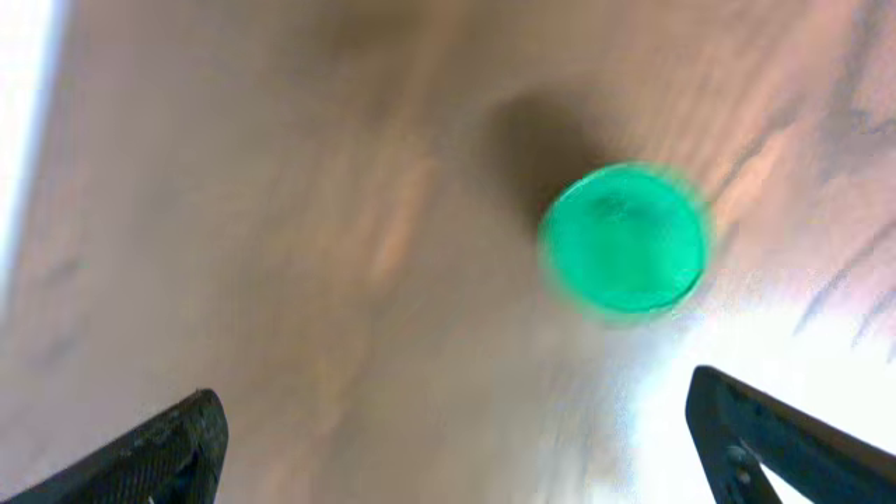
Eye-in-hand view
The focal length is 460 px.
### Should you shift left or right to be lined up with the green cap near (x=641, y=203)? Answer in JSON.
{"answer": "right"}

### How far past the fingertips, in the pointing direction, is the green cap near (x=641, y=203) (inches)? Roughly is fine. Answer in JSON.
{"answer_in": 3}

